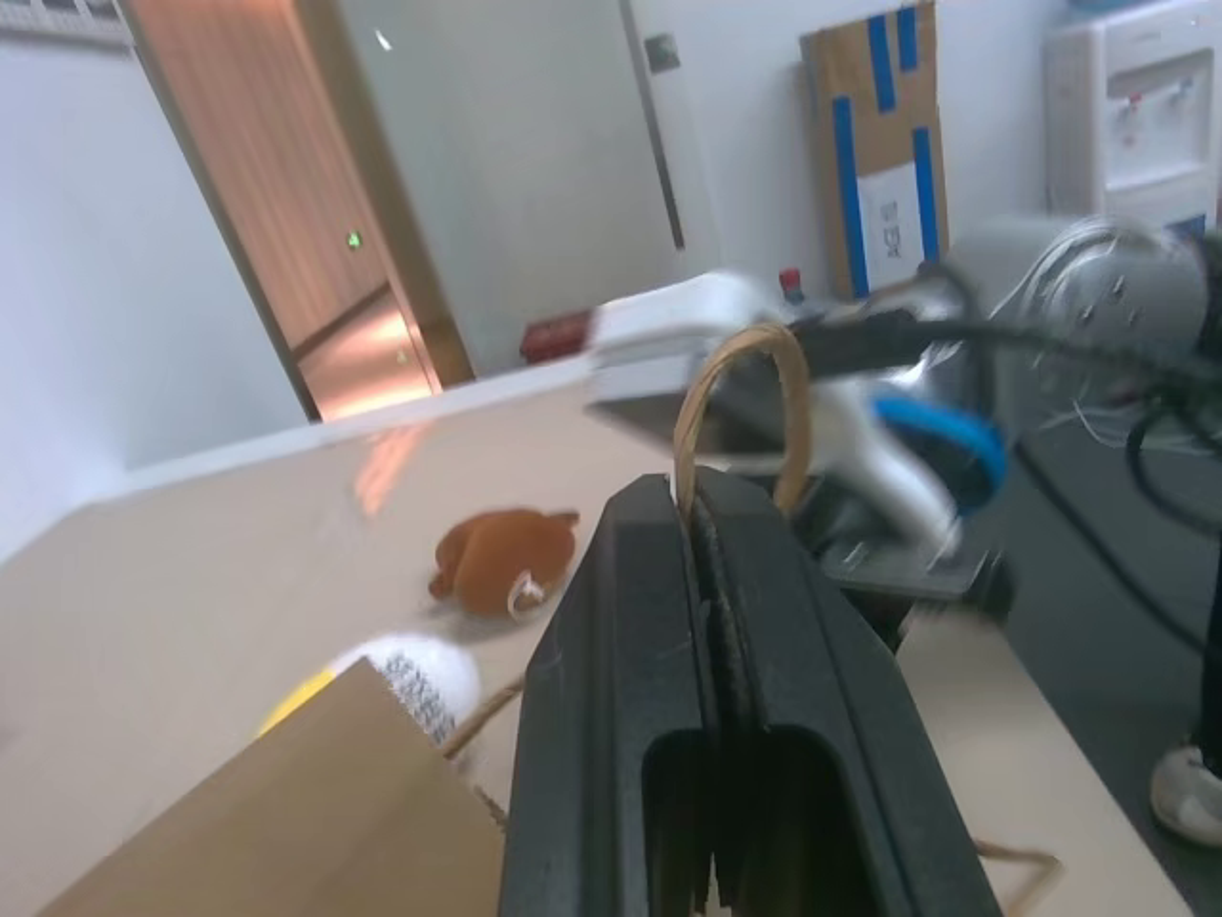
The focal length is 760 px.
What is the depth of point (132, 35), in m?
1.088
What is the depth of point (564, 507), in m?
0.500
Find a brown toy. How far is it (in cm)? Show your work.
Pixel: (503, 558)
Endpoints: (499, 615), (507, 510)
Size in the image = √((507 − 499)² + (615 − 510)²) = 105 px
Real size ≈ 5.6 cm
Depth = focal length × real size ÷ size in the image = 760 × 5.6 ÷ 105 = 40.5 cm
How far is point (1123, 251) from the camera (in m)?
0.240
